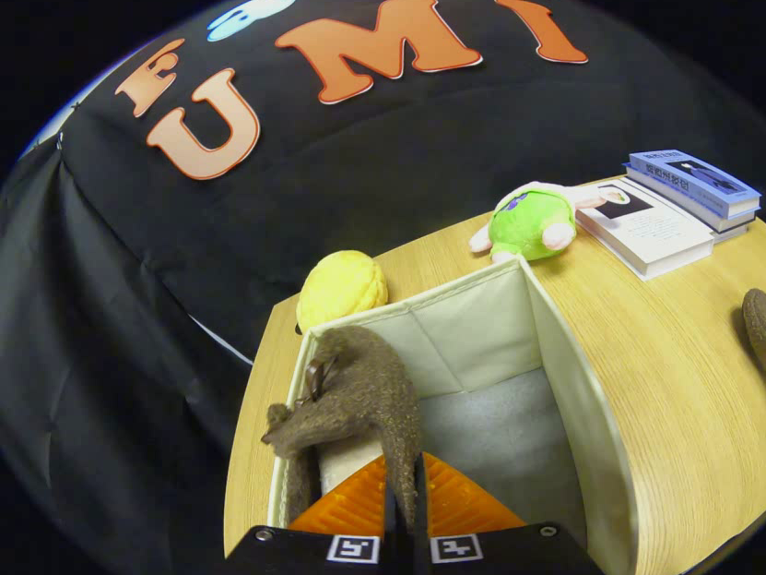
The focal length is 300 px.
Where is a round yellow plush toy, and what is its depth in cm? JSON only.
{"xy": [341, 286], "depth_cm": 43.7}
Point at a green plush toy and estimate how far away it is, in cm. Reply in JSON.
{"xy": [535, 223], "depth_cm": 33.3}
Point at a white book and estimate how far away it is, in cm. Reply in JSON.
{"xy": [646, 225], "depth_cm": 32.1}
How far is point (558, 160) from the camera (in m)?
0.536
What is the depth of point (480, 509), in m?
0.087
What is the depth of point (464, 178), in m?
0.592
